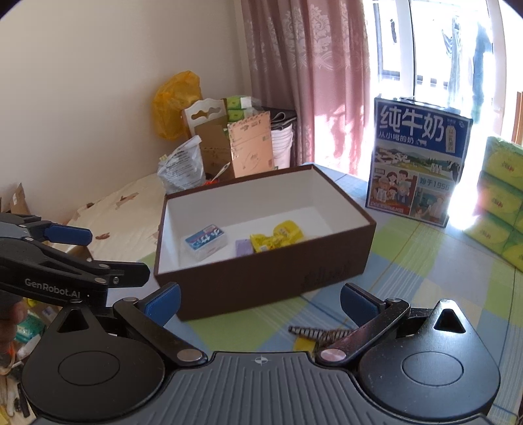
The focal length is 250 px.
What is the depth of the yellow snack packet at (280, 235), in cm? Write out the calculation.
True size ≈ 10.4 cm
Opposite edges: (253, 246), (299, 228)
Size in pixels = sqrt((299 - 253)^2 + (246 - 228)^2) = 49 px
Depth = focal length * true size / size in pixels = 250 * 10.4 / 49 = 53.1 cm
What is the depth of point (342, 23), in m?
1.024
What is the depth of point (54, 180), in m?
1.190
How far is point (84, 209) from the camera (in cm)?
137.0
